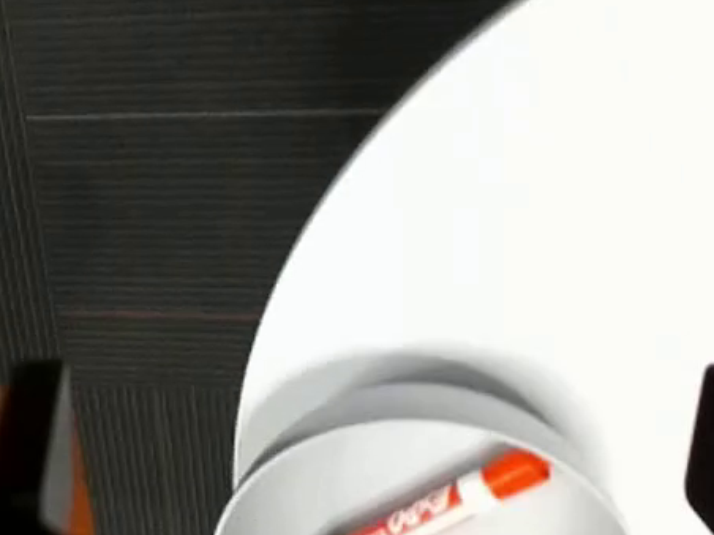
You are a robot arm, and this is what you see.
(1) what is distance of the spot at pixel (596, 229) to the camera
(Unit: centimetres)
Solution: Somewhere near 47.1 cm.
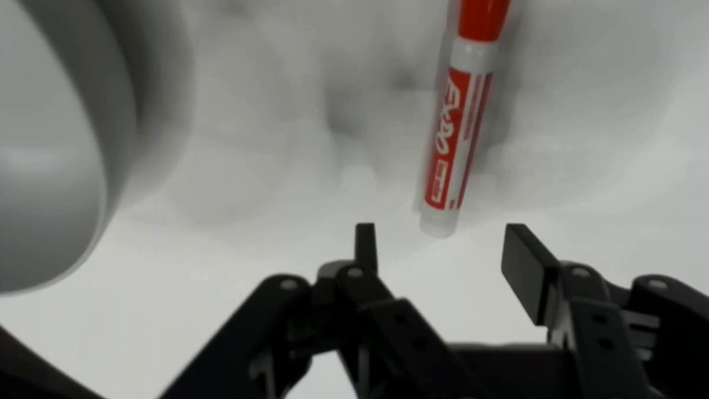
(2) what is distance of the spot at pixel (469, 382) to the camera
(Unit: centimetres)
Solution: Somewhere near 7.4 cm.
